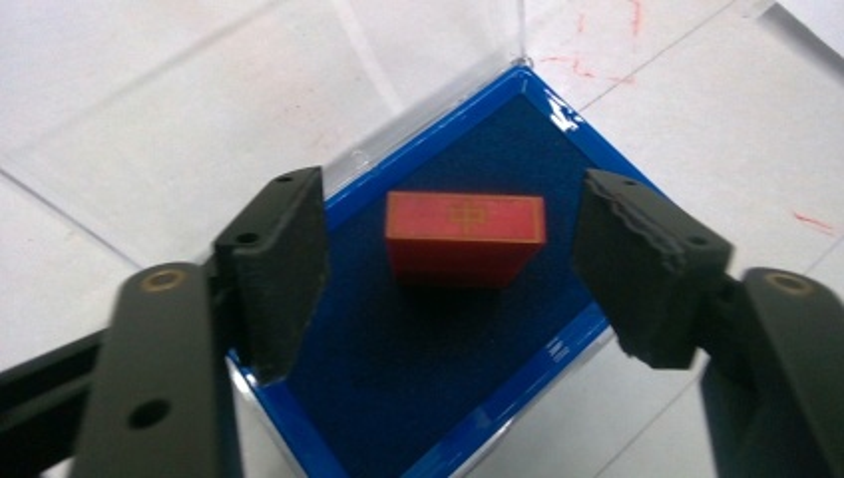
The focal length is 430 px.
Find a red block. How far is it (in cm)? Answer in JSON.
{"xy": [464, 239], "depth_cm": 9.0}
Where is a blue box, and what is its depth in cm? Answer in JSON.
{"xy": [419, 397], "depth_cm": 11.8}
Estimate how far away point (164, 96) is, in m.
0.165
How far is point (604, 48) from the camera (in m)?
0.173
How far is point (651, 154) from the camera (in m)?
0.158
